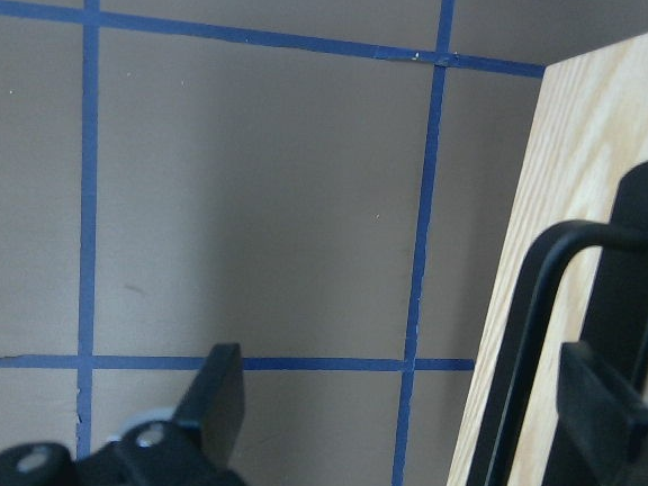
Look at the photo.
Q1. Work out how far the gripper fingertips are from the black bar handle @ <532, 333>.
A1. 1.6 in.

